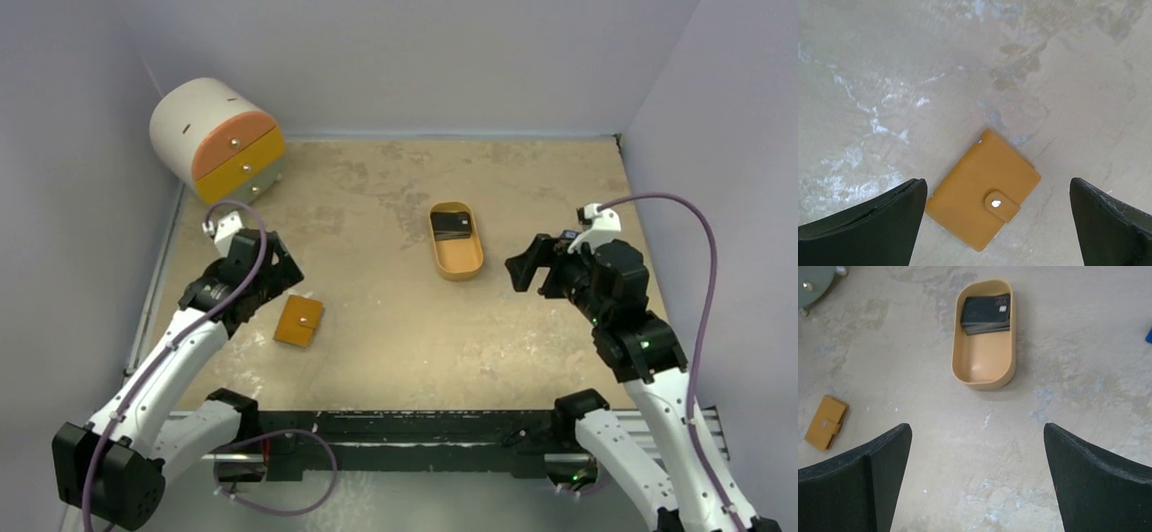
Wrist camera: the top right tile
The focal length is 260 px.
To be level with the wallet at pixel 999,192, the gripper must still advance 5.6 centimetres.
